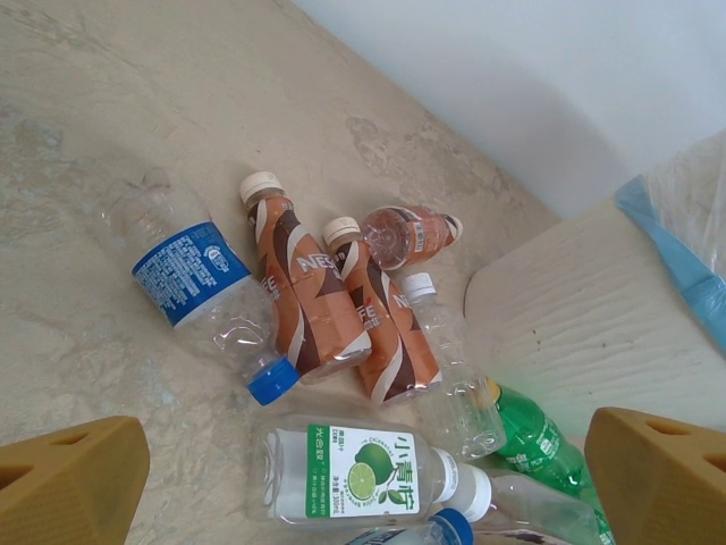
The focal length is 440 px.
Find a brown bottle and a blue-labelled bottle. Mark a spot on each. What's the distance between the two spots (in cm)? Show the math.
Brown bottle: at (402, 368), depth: about 32.5 cm
Blue-labelled bottle: at (165, 239), depth: about 25.0 cm
Gap across the image: about 16.8 cm
Depth gap = 32.5 - 25.0 = 7.5 cm
Distance = sqrt(gap across the image^2 + depth gap^2) = sqrt(16.8^2 + 7.5^2) = 18.4 cm
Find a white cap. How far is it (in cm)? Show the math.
Position in the image: (255, 182)
Edges: (239, 193), (275, 177)
Size in the image = sqrt((275 - 239)^2 + (193 - 177)^2) = 39 px
Real size: about 3.1 cm
Distance from the camera = focal length * real size / size in the image = 440 * 3.1 / 39 = 35.0 cm
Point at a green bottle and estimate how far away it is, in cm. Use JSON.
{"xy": [538, 451], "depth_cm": 40.4}
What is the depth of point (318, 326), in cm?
29.1
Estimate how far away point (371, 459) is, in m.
0.294
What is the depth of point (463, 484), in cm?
33.7
